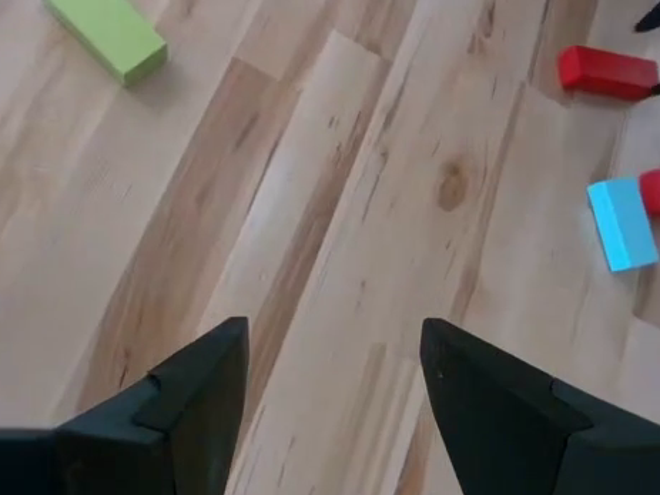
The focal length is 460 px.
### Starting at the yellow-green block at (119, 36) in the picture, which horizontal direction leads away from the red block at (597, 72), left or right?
left

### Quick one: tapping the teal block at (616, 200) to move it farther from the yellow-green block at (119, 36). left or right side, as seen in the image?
left

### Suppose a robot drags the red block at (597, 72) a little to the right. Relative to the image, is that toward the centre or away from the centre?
away from the centre

